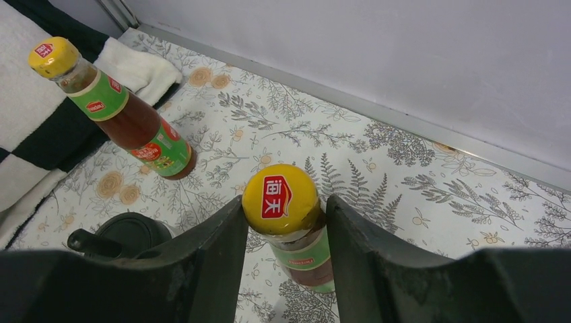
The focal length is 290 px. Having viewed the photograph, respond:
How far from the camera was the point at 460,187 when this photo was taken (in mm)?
292

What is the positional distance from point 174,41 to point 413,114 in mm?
419

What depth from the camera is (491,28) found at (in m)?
0.218

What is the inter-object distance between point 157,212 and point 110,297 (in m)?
0.342

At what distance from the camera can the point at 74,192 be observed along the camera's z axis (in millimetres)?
397

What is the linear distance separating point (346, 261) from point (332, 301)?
7.93 inches

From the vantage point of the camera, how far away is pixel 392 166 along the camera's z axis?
1.040 ft

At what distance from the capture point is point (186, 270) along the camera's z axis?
0.203ft

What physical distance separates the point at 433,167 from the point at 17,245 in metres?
0.521

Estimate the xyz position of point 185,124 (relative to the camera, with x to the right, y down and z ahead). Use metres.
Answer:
(-0.145, -0.058, 0.410)

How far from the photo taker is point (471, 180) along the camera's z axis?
0.959 feet

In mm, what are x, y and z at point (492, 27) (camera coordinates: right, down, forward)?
(154, -104, 217)

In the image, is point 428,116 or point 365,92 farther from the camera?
point 365,92

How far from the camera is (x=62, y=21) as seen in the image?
1.266ft

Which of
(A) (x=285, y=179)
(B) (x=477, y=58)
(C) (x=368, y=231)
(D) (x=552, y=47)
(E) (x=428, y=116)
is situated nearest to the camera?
(C) (x=368, y=231)

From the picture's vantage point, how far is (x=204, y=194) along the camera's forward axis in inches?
13.83

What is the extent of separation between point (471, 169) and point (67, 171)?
50.8 cm

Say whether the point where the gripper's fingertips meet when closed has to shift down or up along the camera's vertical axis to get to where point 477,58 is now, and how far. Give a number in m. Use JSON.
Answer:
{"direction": "up", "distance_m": 0.109}

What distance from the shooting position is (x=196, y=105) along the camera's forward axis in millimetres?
422

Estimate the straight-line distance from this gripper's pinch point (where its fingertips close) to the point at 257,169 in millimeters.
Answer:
206

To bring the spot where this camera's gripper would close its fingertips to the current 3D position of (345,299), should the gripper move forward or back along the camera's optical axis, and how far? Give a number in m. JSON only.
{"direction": "back", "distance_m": 0.051}

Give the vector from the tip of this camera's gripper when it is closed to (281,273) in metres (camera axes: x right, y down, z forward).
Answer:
(-0.006, 0.090, 0.141)

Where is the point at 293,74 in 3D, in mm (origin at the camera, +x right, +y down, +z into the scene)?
(7, -130, 418)

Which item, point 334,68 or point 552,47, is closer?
point 552,47

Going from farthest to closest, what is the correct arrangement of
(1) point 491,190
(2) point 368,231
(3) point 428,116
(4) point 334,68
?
(4) point 334,68 > (3) point 428,116 > (1) point 491,190 > (2) point 368,231

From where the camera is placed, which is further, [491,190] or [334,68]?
[334,68]

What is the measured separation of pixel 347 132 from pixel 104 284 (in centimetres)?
32.7
